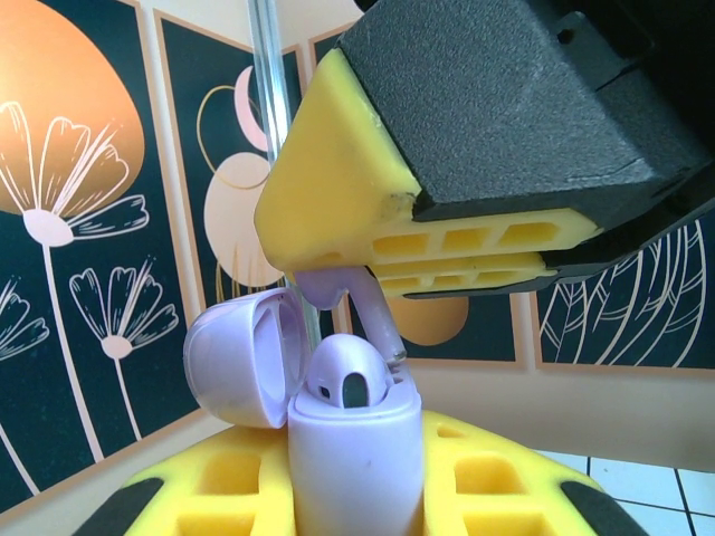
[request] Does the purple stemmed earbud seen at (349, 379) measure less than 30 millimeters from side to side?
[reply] Yes.
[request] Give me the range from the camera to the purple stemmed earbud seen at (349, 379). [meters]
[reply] 0.070 meters.
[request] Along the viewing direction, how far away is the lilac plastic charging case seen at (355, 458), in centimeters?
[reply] 6.2 centimeters.
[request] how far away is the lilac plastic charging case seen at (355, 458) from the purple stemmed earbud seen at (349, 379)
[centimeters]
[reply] 1.2 centimeters.
